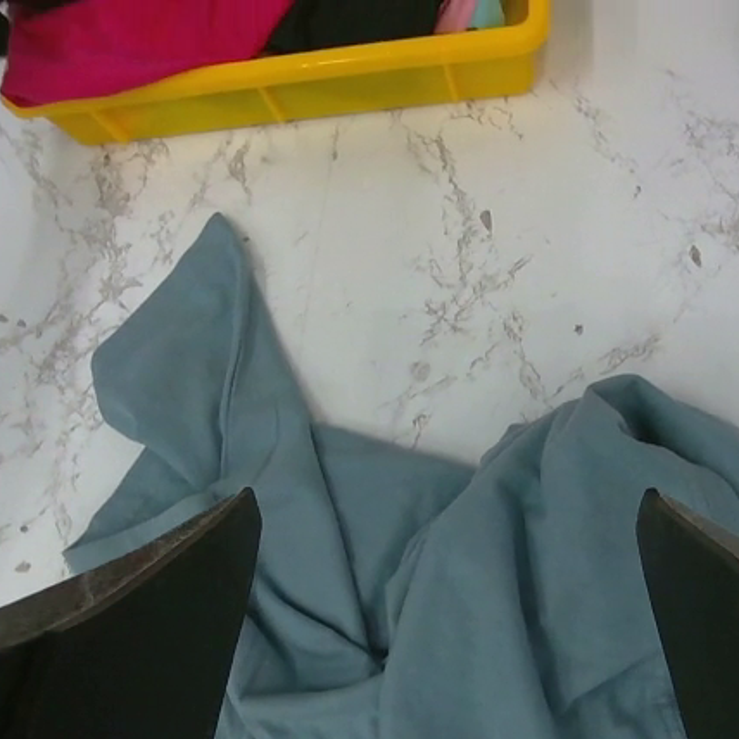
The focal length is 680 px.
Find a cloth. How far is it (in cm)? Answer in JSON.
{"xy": [87, 47], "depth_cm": 42.5}
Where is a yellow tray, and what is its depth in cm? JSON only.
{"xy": [494, 61], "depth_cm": 40.7}
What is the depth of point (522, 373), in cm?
39.4
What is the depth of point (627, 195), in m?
0.411
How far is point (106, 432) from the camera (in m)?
0.440
